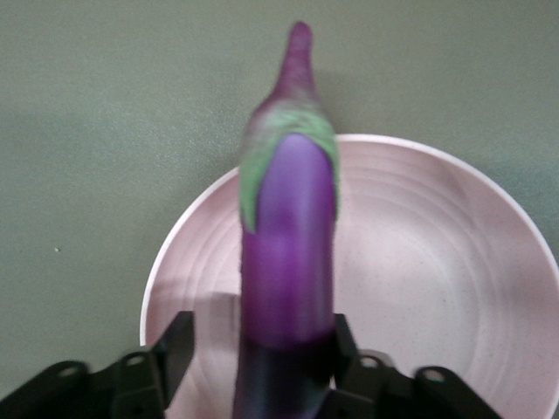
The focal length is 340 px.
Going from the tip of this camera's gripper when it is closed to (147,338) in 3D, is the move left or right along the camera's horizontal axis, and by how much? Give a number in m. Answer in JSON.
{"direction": "left", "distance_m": 0.054}

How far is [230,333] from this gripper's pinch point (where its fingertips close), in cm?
2.5

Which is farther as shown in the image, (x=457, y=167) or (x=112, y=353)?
(x=112, y=353)

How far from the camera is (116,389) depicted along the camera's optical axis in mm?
92

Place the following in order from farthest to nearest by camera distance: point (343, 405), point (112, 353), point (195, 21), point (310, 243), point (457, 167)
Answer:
1. point (112, 353)
2. point (195, 21)
3. point (457, 167)
4. point (310, 243)
5. point (343, 405)

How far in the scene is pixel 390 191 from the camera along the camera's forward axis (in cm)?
16.3

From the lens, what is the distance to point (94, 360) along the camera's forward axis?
7.68 inches

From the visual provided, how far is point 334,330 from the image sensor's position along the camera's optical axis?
0.137 metres

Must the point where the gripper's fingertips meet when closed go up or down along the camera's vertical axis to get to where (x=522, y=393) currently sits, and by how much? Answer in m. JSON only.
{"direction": "down", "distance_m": 0.026}

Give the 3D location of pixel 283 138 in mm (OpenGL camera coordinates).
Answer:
(0, 25, -113)

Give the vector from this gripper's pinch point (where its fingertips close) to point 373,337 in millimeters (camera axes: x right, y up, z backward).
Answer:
(58, -3, -13)

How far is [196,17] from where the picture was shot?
0.546ft

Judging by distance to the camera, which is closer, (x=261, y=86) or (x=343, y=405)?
(x=343, y=405)

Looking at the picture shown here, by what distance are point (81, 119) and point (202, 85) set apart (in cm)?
6.7

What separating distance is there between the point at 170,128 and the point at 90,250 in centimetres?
8.1

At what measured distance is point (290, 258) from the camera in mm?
118

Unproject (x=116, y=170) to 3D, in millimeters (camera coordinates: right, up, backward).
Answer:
(-88, 23, -179)

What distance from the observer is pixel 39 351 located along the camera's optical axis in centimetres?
19.6

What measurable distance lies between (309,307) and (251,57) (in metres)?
0.123

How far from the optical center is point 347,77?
0.167 meters

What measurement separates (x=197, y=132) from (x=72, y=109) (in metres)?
0.067

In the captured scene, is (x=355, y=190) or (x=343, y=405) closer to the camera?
(x=343, y=405)

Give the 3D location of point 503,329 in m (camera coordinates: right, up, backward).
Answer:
(0.110, -0.058, -0.167)

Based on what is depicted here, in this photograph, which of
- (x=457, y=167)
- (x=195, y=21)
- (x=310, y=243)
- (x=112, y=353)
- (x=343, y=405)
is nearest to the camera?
(x=343, y=405)

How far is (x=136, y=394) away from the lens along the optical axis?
0.088 m

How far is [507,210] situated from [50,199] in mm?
228

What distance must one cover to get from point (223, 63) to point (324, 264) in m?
0.113
